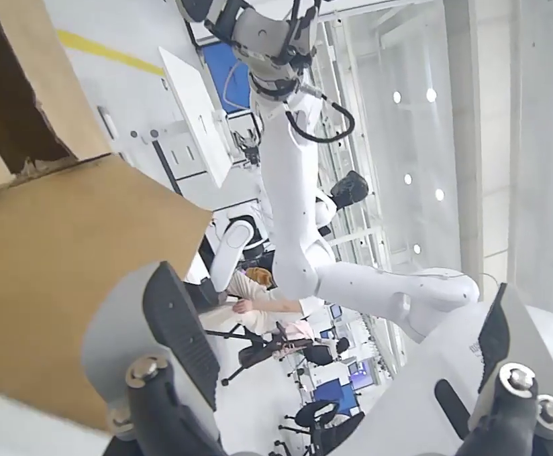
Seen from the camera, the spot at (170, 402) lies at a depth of 7.5 centimeters.
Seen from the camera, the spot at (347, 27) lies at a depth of 587.0 centimeters.
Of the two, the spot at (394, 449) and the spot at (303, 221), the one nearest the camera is the spot at (394, 449).
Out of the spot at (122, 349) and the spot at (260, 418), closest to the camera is the spot at (122, 349).
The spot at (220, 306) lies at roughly 216.4 centimeters from the camera.
